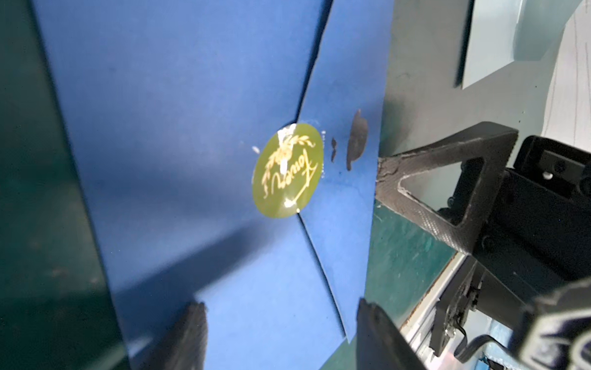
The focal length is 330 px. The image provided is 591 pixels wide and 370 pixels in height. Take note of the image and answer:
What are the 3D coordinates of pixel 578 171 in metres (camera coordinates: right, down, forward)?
(0.122, -0.007, 0.149)

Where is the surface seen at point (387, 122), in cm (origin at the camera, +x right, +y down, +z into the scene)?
(4.2, -2.8, 15.1)

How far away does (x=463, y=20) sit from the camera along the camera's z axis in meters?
0.181

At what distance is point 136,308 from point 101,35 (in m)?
0.060

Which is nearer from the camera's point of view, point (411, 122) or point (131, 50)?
point (131, 50)

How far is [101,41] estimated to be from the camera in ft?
0.188

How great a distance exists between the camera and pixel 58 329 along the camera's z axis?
7.2 centimetres

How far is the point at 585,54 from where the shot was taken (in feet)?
1.567

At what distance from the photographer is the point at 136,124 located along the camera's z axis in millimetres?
68

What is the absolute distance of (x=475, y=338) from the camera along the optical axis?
398mm

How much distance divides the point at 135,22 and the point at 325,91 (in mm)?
65

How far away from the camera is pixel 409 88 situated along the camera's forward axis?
157 mm

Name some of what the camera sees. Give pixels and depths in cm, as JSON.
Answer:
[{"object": "gold sticker", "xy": [286, 170], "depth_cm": 10.9}]

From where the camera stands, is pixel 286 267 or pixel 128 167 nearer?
pixel 128 167

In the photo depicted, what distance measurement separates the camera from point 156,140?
7.2 cm

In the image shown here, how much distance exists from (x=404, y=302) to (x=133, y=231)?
22.3 centimetres

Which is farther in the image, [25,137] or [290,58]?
[290,58]

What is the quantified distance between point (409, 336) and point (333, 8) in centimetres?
26.9
